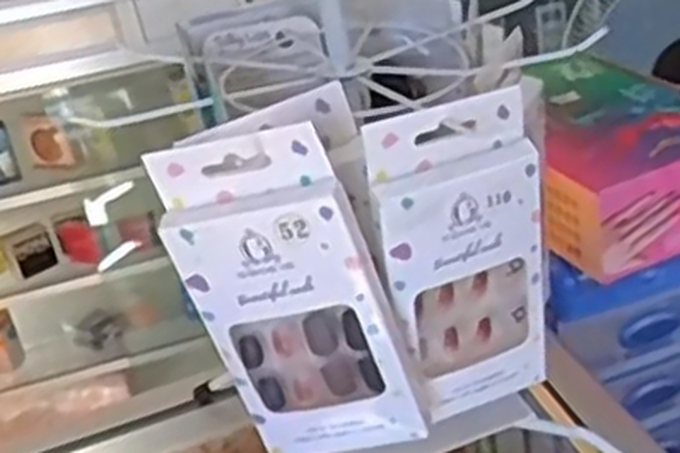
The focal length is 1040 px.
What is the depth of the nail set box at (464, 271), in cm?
42.7
